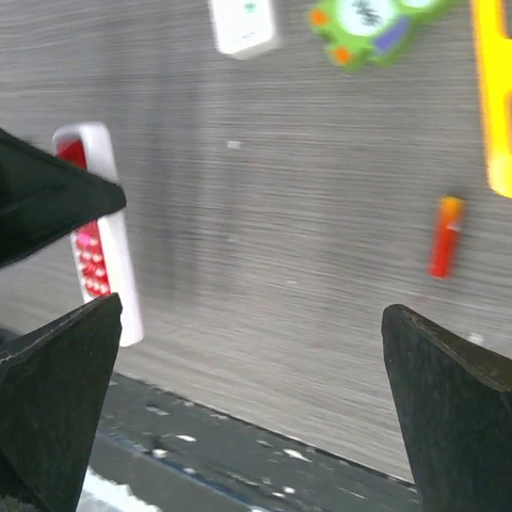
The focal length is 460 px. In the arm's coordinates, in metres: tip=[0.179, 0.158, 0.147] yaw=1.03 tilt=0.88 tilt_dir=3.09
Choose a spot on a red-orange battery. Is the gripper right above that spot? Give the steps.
Red-orange battery: at (452, 203)
Where the gripper would land: (370, 260)
Offset right in the picture ~ 0.044 m
Offset up in the picture ~ 0.033 m
Picture right, in the arm's axes = (cos(yaw), sin(yaw)) = (cos(1.03), sin(1.03)) = (0.515, 0.857)
Picture up, in the arm's axes = (-sin(yaw), cos(yaw)) = (-0.857, 0.515)
Move = offset right * picture right + offset up * picture up = 0.044 * (0.515, 0.857) + 0.033 * (-0.857, 0.515) = (-0.006, 0.055) m
New position = tip + move = (0.179, 0.158) + (-0.006, 0.055) = (0.173, 0.213) m
Distance to move = sqrt((-0.006)**2 + 0.055**2) = 0.055 m
Lined up (within 0.02 m)? 0.055 >= 0.02, so no
